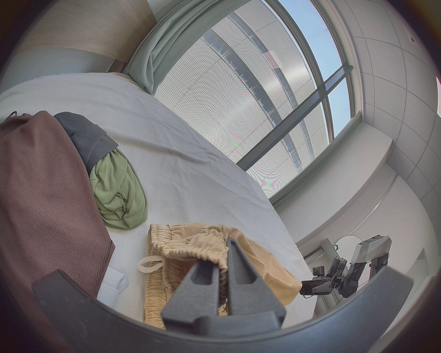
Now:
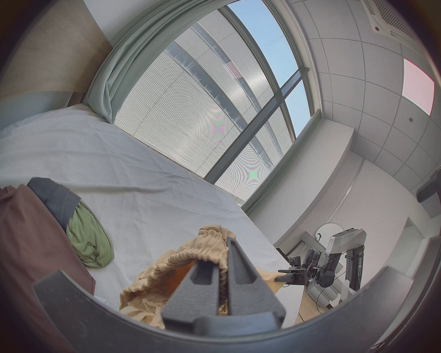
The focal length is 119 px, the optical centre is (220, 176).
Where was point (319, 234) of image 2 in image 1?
[336, 246]
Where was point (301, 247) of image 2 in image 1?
[318, 253]
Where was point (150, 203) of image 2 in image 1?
[191, 170]
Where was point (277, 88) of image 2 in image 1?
[321, 81]
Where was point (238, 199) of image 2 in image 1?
[264, 193]
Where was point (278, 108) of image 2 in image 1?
[320, 104]
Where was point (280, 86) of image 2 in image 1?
[324, 80]
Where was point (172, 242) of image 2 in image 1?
[212, 215]
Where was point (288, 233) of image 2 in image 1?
[309, 237]
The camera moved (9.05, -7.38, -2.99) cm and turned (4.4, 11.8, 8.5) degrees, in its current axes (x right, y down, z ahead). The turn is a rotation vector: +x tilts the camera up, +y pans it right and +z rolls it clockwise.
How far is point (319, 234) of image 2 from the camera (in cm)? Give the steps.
Same point in image 1: (336, 246)
Lens distortion: too large to triangulate
Estimated depth ≈ 185.5 cm
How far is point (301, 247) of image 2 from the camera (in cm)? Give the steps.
Same point in image 1: (318, 253)
Lens distortion: too large to triangulate
Estimated depth ≈ 188.1 cm
